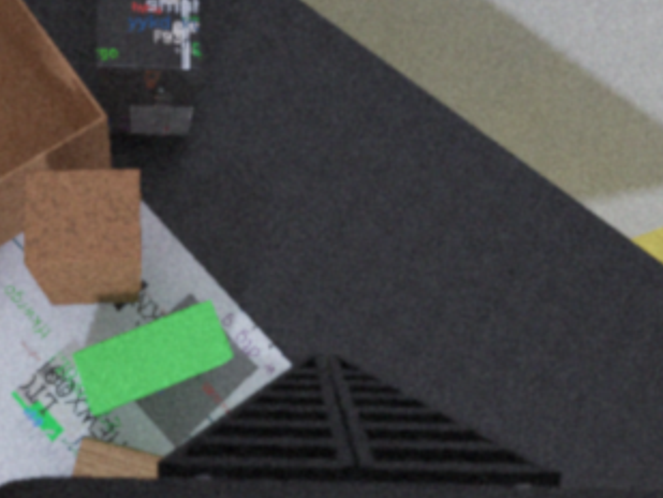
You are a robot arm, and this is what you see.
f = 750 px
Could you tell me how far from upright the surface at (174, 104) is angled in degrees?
Around 0°
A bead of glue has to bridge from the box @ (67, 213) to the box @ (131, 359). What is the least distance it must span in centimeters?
Around 2.3 centimetres
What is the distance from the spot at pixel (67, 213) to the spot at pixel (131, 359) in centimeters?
Around 11.3 centimetres
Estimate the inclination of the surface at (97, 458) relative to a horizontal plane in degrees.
Around 0°
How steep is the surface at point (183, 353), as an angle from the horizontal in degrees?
Around 0°
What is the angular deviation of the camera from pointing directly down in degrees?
Around 20°
